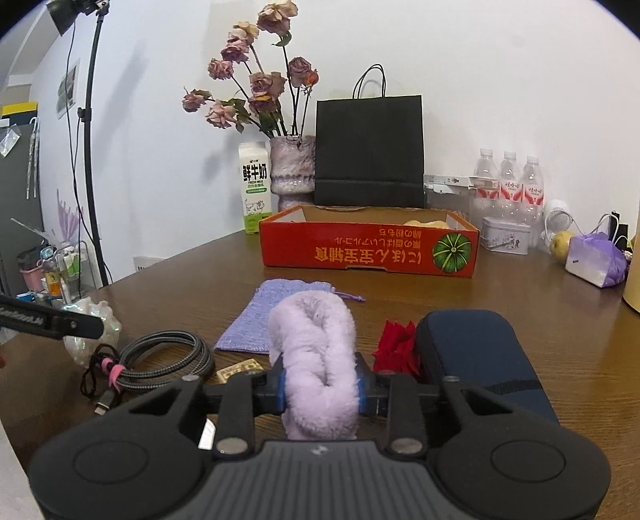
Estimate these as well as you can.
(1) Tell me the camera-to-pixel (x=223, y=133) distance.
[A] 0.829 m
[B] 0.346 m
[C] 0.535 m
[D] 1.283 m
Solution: A
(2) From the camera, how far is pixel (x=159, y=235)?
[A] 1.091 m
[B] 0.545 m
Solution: A
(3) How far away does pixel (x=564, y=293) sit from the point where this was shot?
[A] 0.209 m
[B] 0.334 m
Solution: B
